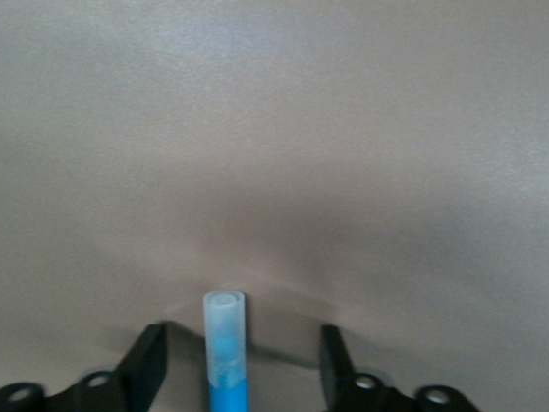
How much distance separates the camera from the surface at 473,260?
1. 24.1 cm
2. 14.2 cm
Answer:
2
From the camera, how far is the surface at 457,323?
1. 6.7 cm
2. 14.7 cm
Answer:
2
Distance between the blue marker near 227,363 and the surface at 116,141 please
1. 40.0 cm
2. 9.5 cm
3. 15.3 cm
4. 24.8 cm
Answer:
2
